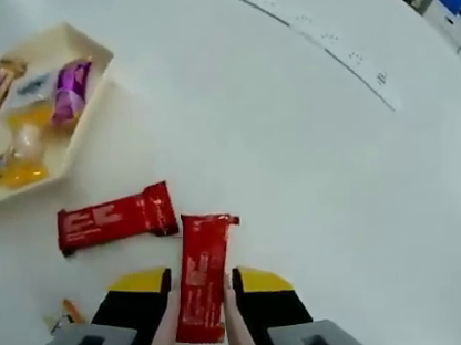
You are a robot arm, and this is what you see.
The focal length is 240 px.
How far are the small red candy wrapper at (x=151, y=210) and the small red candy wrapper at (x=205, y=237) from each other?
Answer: Estimated: 1.7 inches.
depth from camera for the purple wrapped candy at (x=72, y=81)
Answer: Close to 7.2 inches.
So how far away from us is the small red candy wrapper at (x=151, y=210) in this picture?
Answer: Around 6.2 inches.
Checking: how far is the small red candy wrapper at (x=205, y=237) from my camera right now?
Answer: Approximately 5.4 inches.
